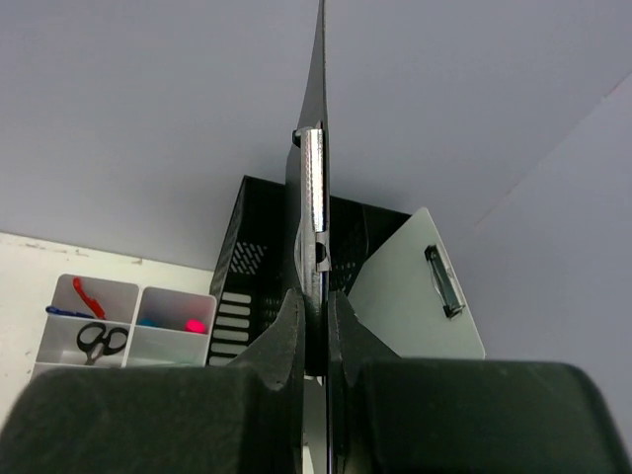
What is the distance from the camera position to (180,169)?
510mm

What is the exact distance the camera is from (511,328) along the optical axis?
0.521 m

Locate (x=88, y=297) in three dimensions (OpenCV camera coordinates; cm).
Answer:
(-29.8, 7.4, 49.3)

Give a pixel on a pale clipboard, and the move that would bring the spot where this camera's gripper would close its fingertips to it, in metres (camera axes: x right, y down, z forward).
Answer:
[411, 297], offset (0.123, 0.055, 0.372)

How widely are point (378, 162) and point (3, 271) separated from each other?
0.574m

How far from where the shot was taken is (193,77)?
16.02 inches

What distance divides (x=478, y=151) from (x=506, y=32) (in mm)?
154

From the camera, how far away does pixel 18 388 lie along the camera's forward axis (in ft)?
1.635

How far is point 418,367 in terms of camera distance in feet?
0.113

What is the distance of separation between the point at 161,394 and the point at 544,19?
1.522 ft

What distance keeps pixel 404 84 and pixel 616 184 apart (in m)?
0.261

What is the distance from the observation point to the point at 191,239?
628 millimetres

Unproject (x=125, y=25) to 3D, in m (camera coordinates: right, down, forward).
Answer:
(-0.185, -0.203, 0.364)

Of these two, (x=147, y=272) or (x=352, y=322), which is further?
(x=147, y=272)

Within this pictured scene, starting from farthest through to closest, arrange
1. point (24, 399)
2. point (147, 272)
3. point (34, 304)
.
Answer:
point (147, 272) → point (34, 304) → point (24, 399)

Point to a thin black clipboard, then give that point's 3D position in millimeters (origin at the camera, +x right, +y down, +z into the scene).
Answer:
[314, 179], at (-2, -20, 129)

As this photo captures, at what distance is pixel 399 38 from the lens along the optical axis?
0.378 m

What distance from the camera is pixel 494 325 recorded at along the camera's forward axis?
550mm

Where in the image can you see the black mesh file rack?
[251, 238]

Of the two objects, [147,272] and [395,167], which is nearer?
[395,167]
